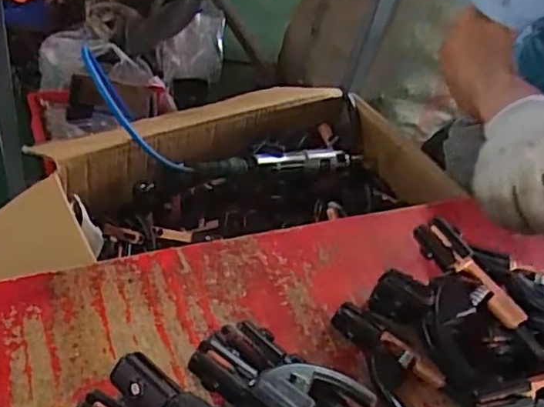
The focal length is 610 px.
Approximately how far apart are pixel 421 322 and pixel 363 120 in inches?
18.80

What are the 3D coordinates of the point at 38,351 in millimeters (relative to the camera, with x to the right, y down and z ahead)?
(-198, 126, 486)

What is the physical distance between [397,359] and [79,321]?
27.8 cm

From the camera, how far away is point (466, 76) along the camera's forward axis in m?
0.73

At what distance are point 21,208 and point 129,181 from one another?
0.533 feet

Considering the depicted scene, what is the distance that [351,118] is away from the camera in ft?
3.23

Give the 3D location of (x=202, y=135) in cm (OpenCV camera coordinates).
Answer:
(-10.3, -9.4, 89.2)

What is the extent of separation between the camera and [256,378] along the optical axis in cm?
40.6

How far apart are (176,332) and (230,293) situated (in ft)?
0.23

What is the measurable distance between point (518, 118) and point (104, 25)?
1.70m

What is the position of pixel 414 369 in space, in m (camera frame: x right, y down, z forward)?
(0.118, 0.143, 0.532)

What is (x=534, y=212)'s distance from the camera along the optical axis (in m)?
0.61

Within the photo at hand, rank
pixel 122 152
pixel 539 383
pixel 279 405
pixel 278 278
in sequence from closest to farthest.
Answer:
pixel 279 405 → pixel 539 383 → pixel 278 278 → pixel 122 152

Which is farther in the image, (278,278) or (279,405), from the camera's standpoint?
(278,278)

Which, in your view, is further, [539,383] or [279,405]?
[539,383]

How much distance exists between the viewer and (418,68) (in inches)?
62.37

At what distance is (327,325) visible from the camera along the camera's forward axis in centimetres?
55.9

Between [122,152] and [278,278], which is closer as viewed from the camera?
[278,278]

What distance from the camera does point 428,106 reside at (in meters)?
1.57

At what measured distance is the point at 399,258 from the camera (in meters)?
0.62

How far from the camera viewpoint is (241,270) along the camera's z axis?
1.955 ft

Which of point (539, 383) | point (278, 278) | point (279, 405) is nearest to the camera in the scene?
point (279, 405)

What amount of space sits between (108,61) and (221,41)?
16.20 inches
